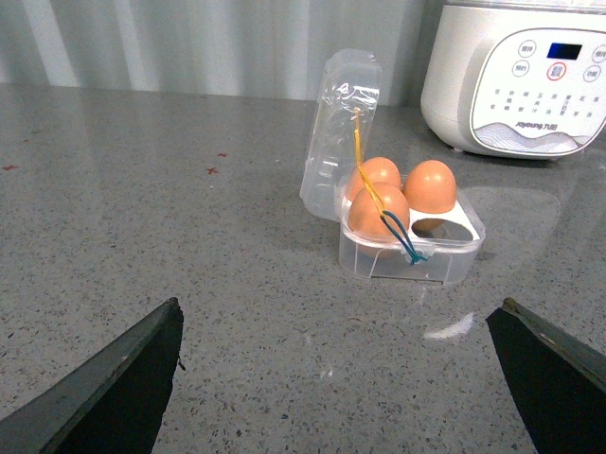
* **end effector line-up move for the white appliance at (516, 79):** right 23 cm, then up 1 cm
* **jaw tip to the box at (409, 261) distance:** 16 cm
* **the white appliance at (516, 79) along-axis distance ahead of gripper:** 36 cm
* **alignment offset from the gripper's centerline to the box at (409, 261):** right 6 cm, then down 7 cm
